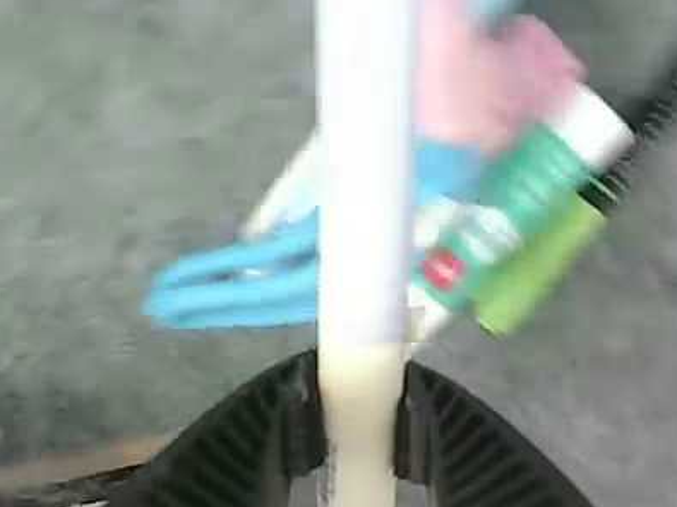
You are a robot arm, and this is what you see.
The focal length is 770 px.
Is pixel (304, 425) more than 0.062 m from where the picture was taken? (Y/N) Y
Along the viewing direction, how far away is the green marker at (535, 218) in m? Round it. Close to 0.18 m.
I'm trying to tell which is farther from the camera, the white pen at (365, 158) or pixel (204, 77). Pixel (204, 77) lies farther out.
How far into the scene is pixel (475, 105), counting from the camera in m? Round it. The depth is 0.17 m.
